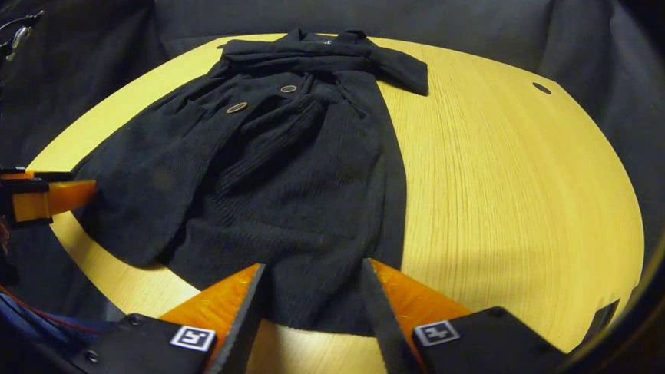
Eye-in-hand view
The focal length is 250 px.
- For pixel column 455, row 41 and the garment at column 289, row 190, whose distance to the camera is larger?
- Pixel column 455, row 41
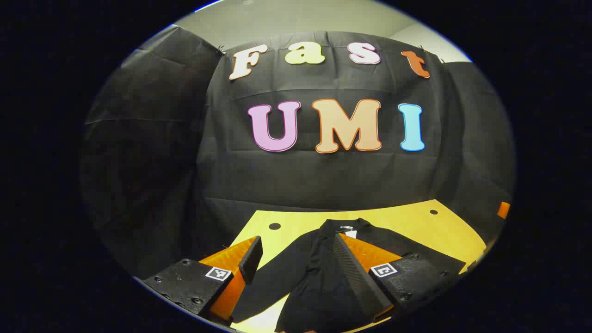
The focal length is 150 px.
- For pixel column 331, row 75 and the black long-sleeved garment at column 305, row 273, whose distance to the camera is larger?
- Pixel column 331, row 75
